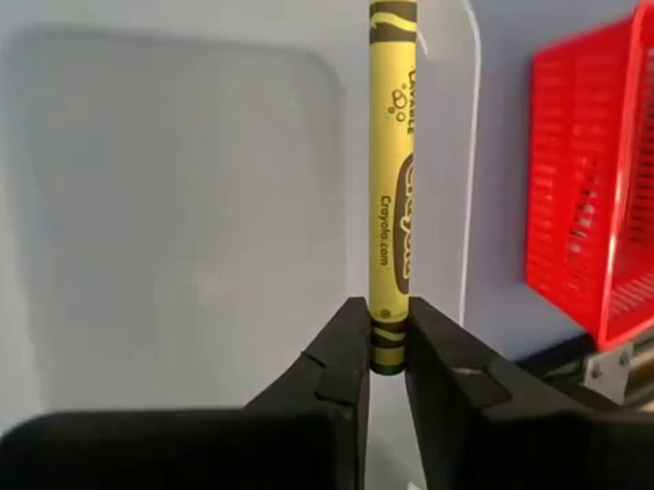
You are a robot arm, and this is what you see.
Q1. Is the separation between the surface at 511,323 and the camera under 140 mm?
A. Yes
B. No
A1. B.

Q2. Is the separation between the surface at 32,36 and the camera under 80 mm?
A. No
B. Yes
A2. A.

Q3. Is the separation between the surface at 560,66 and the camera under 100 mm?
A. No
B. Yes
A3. A.

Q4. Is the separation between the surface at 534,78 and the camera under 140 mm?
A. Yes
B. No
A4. B.

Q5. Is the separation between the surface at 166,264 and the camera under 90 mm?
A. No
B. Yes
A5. A.

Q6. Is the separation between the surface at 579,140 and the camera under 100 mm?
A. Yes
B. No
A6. B.

